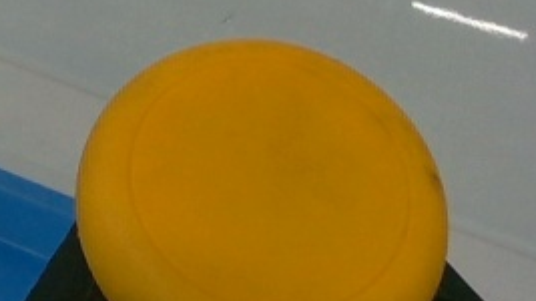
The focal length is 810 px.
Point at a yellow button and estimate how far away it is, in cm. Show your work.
Pixel: (259, 203)
Edge pixels: (79, 214), (444, 214)
Size in pixels = 444 - 79 = 365 px
Real size: about 3.4 cm
Distance = focal length * real size / size in pixels = 810 * 3.4 / 365 = 7.5 cm
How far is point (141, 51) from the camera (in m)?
0.584
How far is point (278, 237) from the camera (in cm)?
7.1
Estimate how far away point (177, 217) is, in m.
0.071
